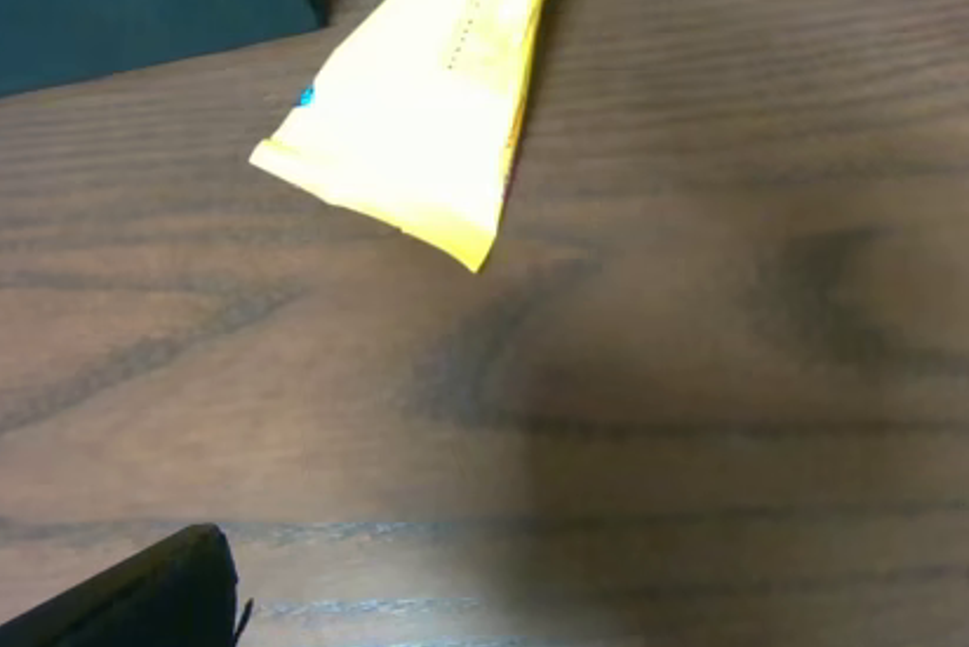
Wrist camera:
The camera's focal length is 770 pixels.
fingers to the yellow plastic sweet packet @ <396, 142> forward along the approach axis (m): 0.131
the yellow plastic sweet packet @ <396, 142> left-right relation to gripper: left
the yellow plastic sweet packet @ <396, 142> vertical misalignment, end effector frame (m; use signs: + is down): -0.025
